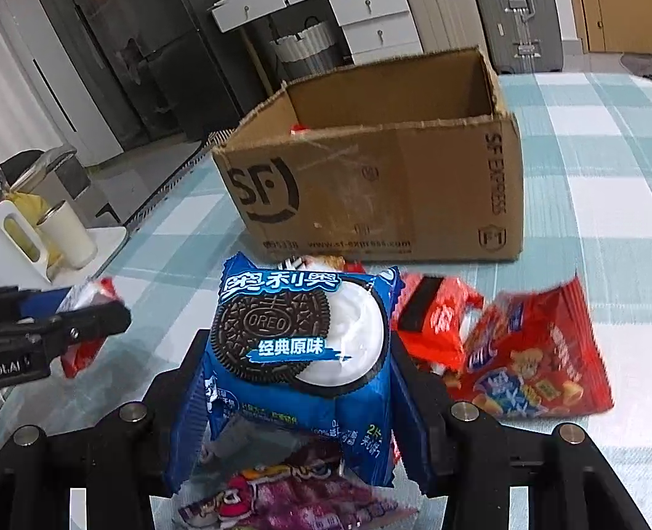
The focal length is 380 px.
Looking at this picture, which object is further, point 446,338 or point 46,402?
point 46,402

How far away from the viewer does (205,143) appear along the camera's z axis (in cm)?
213.2

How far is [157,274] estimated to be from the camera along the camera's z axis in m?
0.37

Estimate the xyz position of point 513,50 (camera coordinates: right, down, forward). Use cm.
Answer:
(83.1, -90.8, 129.8)

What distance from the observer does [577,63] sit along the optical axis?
1.44 m

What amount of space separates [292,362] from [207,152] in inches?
84.22

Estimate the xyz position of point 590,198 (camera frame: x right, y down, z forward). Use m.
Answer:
(0.209, -0.049, 0.240)

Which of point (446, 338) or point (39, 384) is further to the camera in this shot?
point (39, 384)

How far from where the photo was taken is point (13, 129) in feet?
7.46

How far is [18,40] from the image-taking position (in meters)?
1.98

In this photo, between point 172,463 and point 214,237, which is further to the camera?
point 214,237

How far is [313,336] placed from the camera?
9.5cm

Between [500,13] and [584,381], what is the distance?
1657mm

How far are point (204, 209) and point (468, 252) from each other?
0.32 metres

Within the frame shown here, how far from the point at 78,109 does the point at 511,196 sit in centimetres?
332.5

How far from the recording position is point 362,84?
322mm

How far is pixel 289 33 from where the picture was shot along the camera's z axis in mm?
1959

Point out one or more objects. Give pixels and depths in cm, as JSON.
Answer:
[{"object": "purple snack bag", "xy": [292, 517], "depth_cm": 11.5}, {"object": "blue Oreo packet", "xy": [298, 364], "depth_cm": 9.2}]
